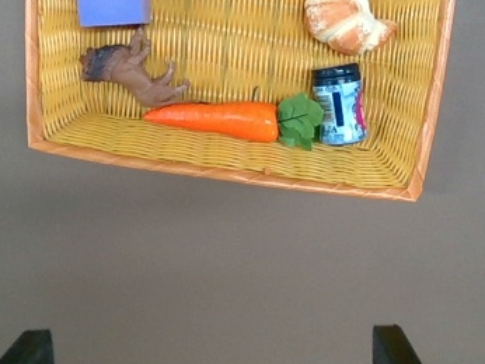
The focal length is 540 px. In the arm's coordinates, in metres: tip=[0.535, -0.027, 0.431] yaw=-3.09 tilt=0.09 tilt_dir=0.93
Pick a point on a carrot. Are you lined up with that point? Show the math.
Carrot: at (250, 121)
Where the gripper would land: (259, 125)
Offset right in the picture ≈ -0.009 m
Offset up in the picture ≈ 0.004 m
Picture right, in the arm's axes = (cos(yaw), sin(yaw)) = (cos(-3.09), sin(-3.09)) = (-0.999, -0.052)
Picture up, in the arm's axes = (-sin(yaw), cos(yaw)) = (0.052, -0.999)
Move = offset right × picture right + offset up × picture up = -0.009 × (-0.999, -0.052) + 0.004 × (0.052, -0.999) = (0.009, -0.004) m
Goal = tip + move = (0.535, -0.027) + (0.009, -0.004) = (0.544, -0.031) m
Distance to move = √(0.009² + (-0.004)²) = 0.010 m
Lined up (within 0.02 m)? 0.010 < 0.02, so yes
